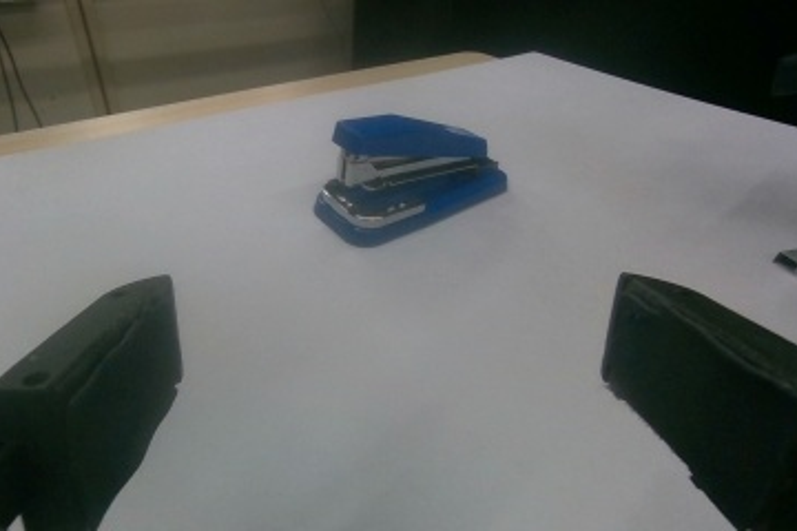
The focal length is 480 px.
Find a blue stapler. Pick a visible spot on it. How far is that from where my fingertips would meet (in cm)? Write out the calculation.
Where the fingertips would meet: at (382, 297), depth ~ 11.4 cm
Blue stapler: at (417, 171), depth ~ 29.8 cm
Forward = object depth - fingertip depth = 29.8 - 11.4 = 18.4 cm
Right of the fingertips ~ 3.8 cm
Down from the fingertips ~ -6.6 cm
Distance = sqrt(forward**2 + right**2 + down**2) = sqrt(18.4**2 + 3.8**2 + (-6.6)**2) = 19.9 cm
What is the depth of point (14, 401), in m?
0.057
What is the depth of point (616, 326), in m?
0.086
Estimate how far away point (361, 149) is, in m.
0.258
